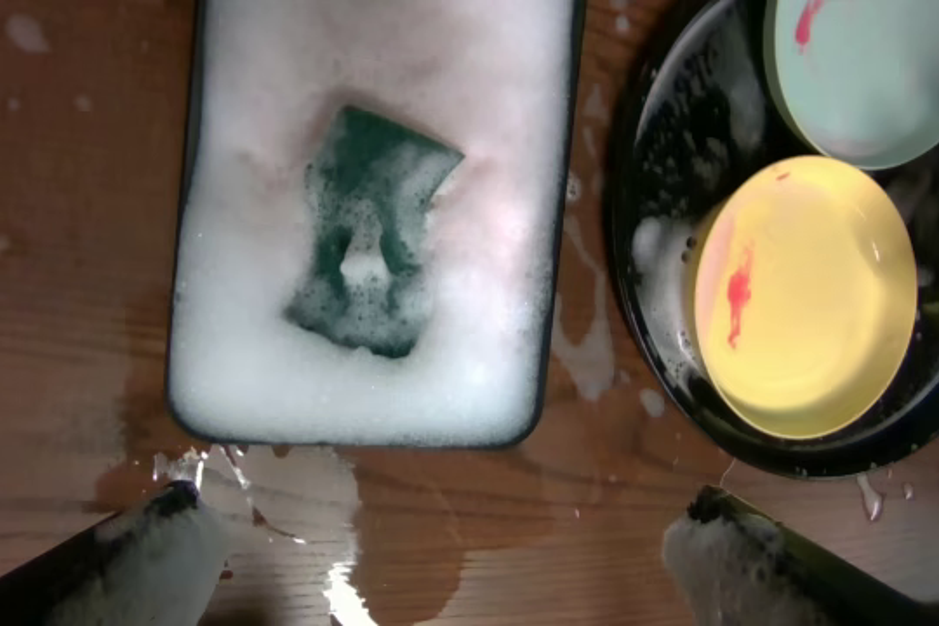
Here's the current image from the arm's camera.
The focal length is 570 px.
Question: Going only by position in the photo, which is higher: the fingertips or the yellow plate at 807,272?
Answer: the yellow plate at 807,272

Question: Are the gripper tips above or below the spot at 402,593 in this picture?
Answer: above

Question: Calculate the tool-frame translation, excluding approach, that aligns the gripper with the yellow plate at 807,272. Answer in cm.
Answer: 25.0 centimetres to the right; 7.2 centimetres down

